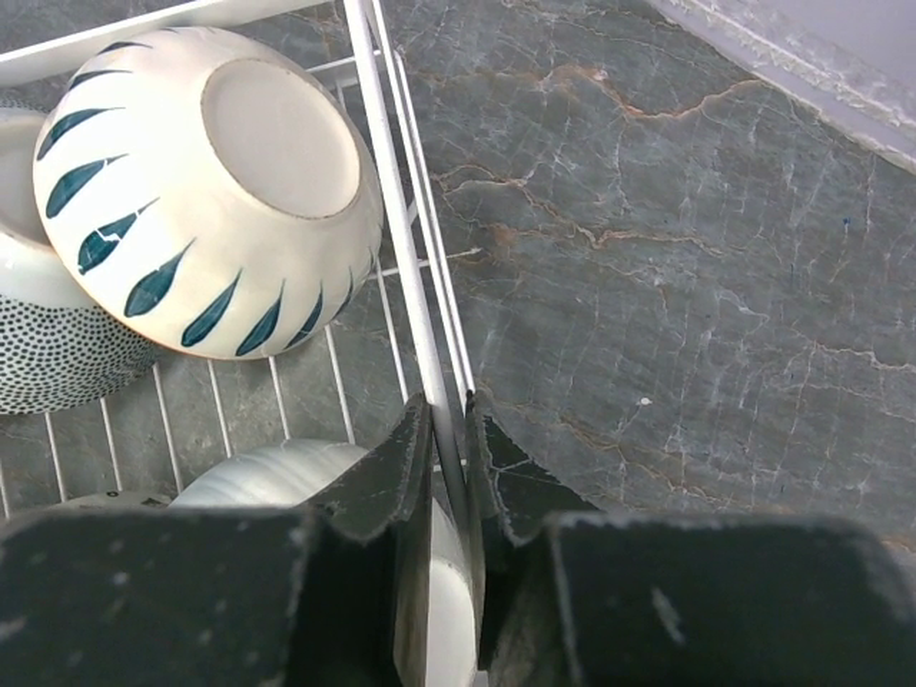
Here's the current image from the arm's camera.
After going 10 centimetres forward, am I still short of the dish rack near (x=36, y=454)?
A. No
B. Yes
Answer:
A.
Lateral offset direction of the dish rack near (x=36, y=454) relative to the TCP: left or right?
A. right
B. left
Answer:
B.
